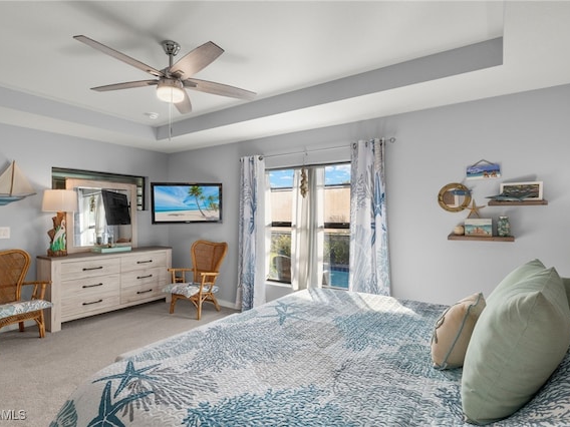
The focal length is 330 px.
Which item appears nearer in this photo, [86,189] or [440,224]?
[440,224]

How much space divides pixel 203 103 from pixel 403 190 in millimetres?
2493

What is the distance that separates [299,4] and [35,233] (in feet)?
13.7

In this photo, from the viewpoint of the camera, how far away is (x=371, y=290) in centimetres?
366

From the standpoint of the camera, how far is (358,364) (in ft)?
4.88

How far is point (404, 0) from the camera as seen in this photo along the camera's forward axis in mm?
2044

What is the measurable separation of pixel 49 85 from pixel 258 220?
110 inches

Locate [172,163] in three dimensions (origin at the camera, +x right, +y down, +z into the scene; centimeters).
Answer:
(-199, -87, 577)

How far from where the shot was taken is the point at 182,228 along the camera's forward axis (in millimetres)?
5603

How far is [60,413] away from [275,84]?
3013 millimetres

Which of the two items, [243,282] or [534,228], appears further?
[243,282]

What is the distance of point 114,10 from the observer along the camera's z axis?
83.7 inches

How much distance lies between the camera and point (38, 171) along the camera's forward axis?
416 cm

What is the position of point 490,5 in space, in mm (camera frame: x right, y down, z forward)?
(1276, -1297, 2089)

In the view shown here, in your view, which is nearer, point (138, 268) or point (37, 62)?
point (37, 62)

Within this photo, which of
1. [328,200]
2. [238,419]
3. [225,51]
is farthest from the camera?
[328,200]

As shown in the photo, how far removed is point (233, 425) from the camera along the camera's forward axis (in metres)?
1.04

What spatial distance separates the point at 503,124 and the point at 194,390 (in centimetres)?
332

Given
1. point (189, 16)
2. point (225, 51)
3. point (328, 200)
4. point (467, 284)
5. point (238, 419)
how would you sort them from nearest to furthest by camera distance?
point (238, 419)
point (189, 16)
point (225, 51)
point (467, 284)
point (328, 200)

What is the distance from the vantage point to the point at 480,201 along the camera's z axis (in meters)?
3.17

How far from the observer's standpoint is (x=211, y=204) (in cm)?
503

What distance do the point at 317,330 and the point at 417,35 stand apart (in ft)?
7.16

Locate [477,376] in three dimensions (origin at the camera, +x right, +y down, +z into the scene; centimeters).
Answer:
(59, 50, 102)
